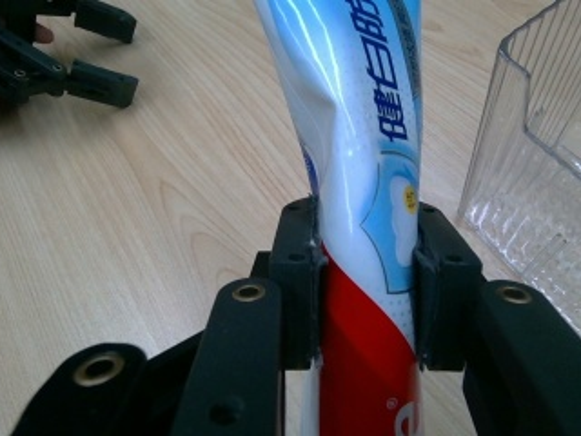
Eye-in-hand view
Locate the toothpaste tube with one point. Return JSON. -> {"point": [360, 137]}
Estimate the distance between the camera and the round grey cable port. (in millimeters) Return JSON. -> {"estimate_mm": null}
